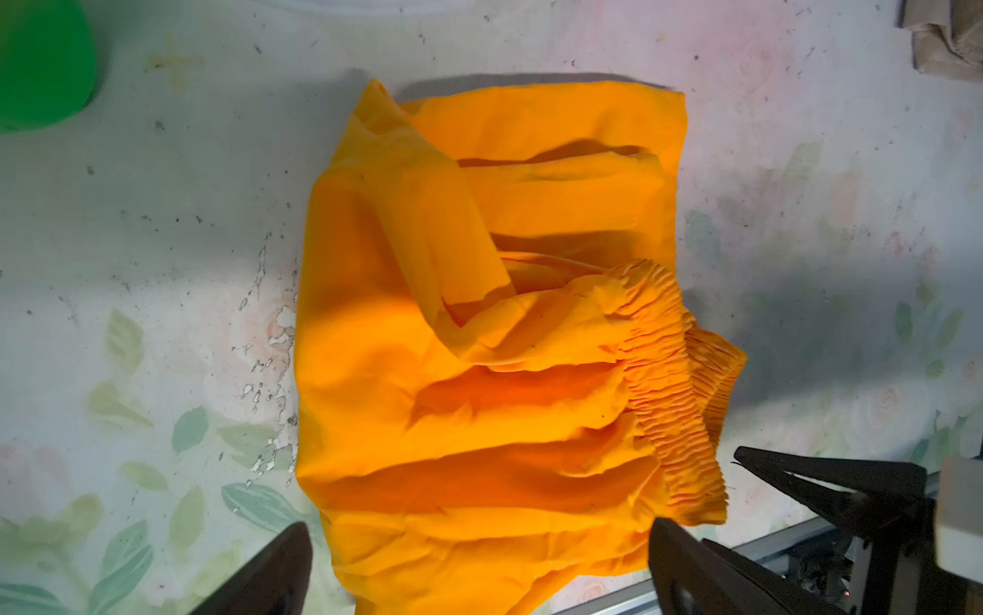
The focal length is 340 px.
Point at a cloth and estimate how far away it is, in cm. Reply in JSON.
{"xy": [516, 381], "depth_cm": 20.4}
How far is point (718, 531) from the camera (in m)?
0.336
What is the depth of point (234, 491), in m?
0.207
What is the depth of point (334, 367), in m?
0.170
